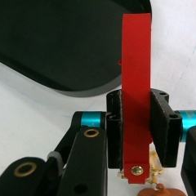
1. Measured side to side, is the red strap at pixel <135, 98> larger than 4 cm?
no
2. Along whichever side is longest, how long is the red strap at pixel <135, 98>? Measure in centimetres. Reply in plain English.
Taking its longest dimension, the red strap at pixel <135, 98> measures about 8.7 cm.
